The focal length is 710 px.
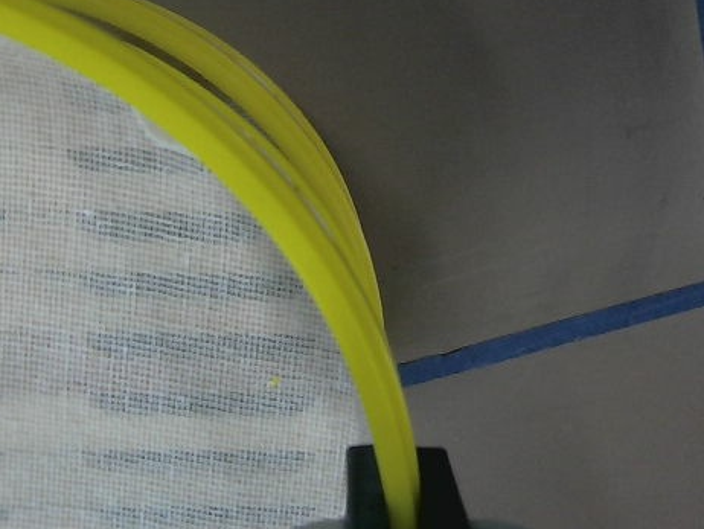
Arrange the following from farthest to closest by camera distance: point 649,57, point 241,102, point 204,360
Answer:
point 649,57 → point 204,360 → point 241,102

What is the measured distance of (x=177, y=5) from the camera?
23.4cm

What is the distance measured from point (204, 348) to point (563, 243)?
15.0 cm

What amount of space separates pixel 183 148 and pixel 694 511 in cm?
26.3

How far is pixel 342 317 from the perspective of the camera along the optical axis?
0.122m

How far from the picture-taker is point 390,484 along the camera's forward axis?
0.139 m

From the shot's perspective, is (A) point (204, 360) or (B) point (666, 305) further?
(B) point (666, 305)

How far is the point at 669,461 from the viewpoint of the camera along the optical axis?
0.291 meters

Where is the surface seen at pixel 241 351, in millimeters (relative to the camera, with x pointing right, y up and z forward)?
(-26, -21, 169)

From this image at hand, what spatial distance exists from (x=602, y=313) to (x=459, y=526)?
16.9 centimetres

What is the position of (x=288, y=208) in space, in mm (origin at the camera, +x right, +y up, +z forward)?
(-11, 9, 118)

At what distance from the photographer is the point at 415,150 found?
0.826ft

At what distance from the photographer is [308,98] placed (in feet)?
0.803

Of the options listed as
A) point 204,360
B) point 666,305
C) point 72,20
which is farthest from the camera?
point 666,305

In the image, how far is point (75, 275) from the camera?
0.548 ft

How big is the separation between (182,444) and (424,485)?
6.6cm

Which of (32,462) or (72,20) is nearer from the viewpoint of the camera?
(72,20)

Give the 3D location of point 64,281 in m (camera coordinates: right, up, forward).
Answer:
(-0.068, -0.004, 0.168)

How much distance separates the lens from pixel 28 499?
182 millimetres

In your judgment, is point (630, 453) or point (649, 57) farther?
point (630, 453)

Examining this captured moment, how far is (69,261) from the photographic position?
16.6cm

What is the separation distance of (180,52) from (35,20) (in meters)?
0.030
